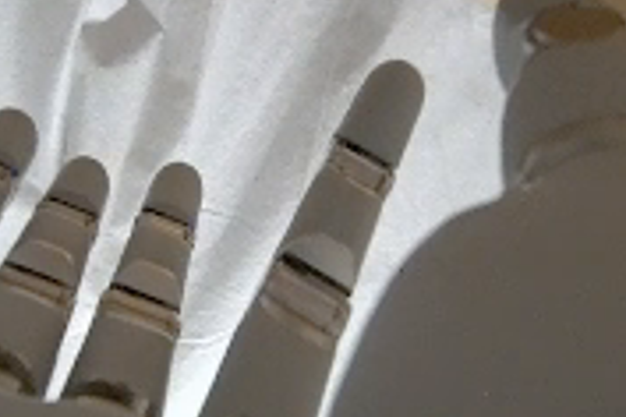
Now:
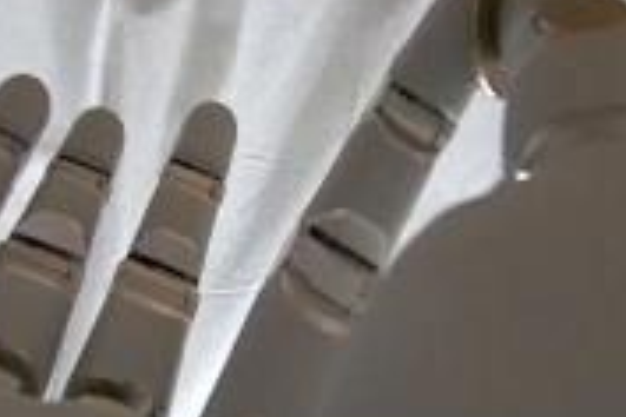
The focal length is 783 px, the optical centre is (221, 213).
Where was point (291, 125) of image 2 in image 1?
[247, 183]
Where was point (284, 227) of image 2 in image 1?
[236, 282]
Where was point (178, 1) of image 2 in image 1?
[140, 57]
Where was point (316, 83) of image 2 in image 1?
[271, 143]
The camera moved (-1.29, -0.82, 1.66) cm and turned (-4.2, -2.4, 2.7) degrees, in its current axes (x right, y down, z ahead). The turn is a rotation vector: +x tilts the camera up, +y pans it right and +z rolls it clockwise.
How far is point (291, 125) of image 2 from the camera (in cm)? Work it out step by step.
Match in image 1: (247, 183)
Lens distortion: small, but non-square pixels can throw off triangulation
Estimated depth: about 75.9 cm
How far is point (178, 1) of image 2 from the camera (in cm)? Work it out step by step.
Match in image 1: (140, 57)
Lens distortion: small, but non-square pixels can throw off triangulation
Estimated depth: about 64.4 cm
